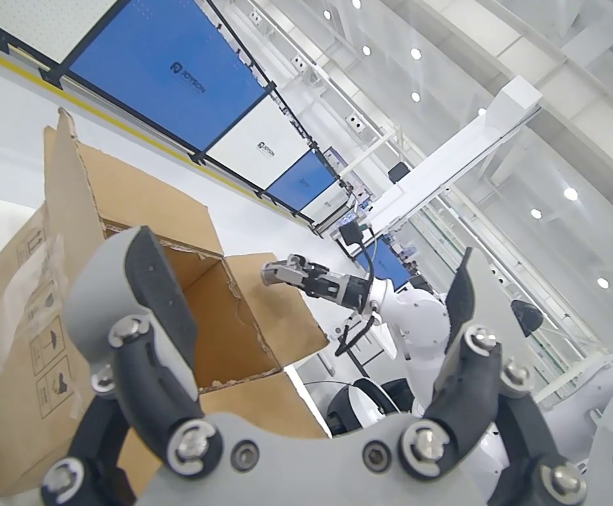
**Question:** What's the camera's distance to the spot at pixel 415,237?
[a] 7.57 m [b] 11.90 m
**Answer:** a

**Question:** For the spot at pixel 295,68 and the panels located at 166,64, which is farther from the camera?
[a] the panels located at 166,64 [b] the spot at pixel 295,68
**Answer:** b

**Question:** For this image, determine the depth of the spot at pixel 159,0.
[a] 1.97 m [b] 1.10 m
**Answer:** a

